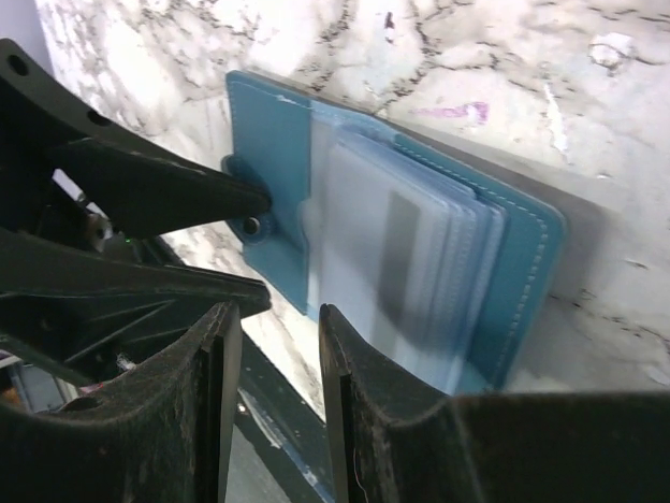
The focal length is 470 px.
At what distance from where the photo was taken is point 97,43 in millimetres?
357

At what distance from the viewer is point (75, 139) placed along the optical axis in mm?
174

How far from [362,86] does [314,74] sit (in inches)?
1.02

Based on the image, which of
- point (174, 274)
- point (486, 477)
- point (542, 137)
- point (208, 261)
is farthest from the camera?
point (208, 261)

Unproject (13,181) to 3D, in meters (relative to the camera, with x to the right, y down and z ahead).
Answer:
(-0.121, -0.026, 0.164)

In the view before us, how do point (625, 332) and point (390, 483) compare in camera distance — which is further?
point (625, 332)

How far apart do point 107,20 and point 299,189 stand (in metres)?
0.239

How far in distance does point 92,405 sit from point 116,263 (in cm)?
9.9

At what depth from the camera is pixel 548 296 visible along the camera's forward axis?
130 millimetres

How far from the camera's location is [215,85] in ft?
0.759

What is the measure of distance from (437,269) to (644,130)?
0.057 metres

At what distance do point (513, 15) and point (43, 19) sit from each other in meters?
0.542

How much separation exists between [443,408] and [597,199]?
9.5 centimetres

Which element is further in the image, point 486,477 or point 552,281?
point 552,281

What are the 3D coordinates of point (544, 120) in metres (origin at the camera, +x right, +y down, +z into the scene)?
(0.049, -0.031, 0.114)

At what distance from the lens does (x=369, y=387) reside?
0.080 m

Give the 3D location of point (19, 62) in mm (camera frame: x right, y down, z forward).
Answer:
(-118, -71, 163)

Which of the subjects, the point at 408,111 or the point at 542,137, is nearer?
the point at 542,137

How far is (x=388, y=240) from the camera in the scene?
15.0 centimetres

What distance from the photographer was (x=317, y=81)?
17.1cm

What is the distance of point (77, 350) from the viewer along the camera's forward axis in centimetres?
16.6

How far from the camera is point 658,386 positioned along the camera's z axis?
116 mm

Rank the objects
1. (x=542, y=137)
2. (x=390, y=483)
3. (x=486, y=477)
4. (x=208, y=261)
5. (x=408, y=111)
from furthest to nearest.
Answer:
1. (x=208, y=261)
2. (x=408, y=111)
3. (x=542, y=137)
4. (x=390, y=483)
5. (x=486, y=477)
